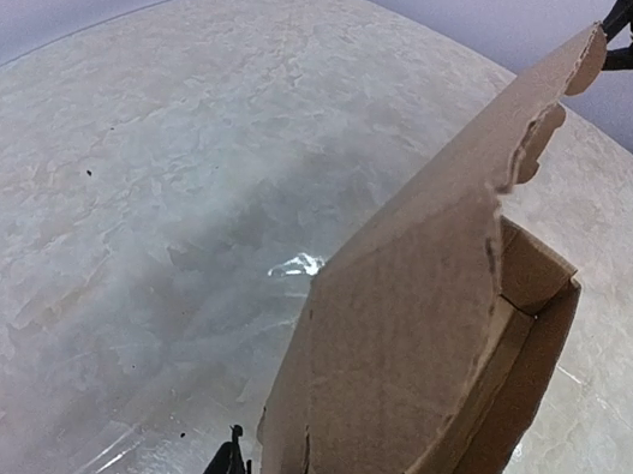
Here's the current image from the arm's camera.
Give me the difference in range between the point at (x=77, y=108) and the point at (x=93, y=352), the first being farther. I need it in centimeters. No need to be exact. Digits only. 12
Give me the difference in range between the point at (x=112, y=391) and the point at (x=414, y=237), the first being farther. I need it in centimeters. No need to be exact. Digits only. 13
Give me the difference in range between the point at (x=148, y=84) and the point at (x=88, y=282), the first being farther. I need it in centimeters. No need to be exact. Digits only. 13
